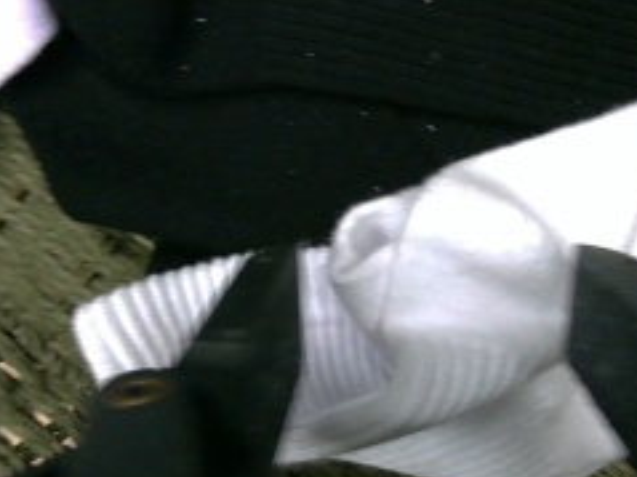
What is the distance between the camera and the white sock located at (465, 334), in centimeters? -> 10.1 centimeters
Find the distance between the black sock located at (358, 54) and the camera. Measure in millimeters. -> 134 millimeters
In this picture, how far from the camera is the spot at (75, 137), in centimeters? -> 14.5 centimeters
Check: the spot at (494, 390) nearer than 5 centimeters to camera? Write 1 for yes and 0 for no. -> 0
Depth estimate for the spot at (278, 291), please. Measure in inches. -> 3.5 inches
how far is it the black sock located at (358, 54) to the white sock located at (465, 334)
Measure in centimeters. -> 7.0 centimeters
